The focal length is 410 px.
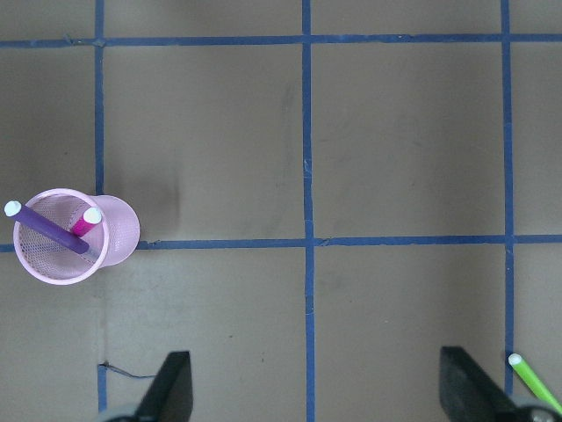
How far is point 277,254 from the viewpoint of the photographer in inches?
19.00

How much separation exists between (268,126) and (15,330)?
385 millimetres

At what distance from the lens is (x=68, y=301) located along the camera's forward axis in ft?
1.580

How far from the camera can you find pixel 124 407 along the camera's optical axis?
1.584 ft

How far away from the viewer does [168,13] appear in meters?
0.479

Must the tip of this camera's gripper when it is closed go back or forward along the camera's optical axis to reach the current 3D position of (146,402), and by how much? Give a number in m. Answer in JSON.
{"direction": "back", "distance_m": 0.048}

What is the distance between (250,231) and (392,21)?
11.78 inches

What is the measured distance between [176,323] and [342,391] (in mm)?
213

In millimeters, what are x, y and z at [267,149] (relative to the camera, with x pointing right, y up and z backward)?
(-18, 73, -482)

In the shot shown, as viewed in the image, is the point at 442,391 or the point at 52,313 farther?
the point at 52,313

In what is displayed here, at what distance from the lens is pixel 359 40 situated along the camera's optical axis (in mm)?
482

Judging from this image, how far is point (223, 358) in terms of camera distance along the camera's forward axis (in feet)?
1.585

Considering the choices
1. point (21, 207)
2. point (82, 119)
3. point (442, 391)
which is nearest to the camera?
point (442, 391)

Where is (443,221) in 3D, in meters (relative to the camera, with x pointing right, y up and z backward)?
(0.190, -0.013, -0.484)

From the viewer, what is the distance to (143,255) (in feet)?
1.580

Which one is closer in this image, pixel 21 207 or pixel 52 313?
pixel 21 207

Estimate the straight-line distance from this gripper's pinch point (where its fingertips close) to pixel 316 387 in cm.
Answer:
35.9

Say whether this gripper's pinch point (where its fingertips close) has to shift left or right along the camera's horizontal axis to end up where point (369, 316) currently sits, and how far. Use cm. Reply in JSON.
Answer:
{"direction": "right", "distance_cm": 9.1}

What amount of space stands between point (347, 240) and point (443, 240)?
4.47 inches

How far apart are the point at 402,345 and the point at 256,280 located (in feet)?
0.622

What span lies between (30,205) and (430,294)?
1.434ft

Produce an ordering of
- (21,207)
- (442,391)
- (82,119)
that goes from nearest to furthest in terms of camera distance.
(442,391), (21,207), (82,119)

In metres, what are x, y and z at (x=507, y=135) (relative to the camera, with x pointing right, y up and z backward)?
(0.266, 0.089, -0.484)

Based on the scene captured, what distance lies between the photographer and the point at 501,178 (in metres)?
0.484

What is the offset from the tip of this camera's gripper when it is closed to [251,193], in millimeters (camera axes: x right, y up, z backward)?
(-49, 78, -322)

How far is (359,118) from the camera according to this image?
48.2 centimetres

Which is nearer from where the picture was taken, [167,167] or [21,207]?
[21,207]
